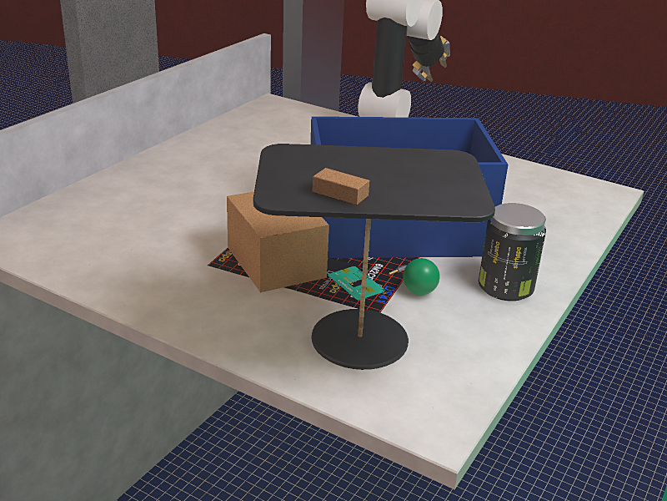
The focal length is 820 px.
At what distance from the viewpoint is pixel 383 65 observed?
166.5 cm

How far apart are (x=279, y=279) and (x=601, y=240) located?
1.940 feet

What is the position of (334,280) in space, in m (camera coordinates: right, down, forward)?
(0.002, 0.048, 1.300)

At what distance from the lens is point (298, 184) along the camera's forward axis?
1014 millimetres

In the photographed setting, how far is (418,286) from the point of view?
1249mm

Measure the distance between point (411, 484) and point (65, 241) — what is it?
1133 mm

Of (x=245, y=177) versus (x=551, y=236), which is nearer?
(x=551, y=236)

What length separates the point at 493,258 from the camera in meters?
1.249

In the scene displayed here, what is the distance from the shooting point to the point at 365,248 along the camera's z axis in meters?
1.092

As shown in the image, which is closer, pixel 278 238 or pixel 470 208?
pixel 470 208

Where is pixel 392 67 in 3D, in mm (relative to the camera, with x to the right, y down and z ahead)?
(119, -370, 1664)

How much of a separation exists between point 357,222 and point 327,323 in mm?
214

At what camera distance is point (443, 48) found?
1.841m

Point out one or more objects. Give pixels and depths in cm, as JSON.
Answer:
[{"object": "jar", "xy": [512, 251], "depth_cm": 122.6}, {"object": "ball", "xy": [421, 276], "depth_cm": 124.4}, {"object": "box", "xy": [276, 245], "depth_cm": 123.4}, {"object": "card", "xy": [353, 282], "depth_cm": 129.9}]

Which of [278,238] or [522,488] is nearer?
[278,238]

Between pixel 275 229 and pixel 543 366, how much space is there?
1.526 meters

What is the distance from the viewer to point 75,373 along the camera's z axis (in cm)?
172.8

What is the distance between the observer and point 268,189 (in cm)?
99.8
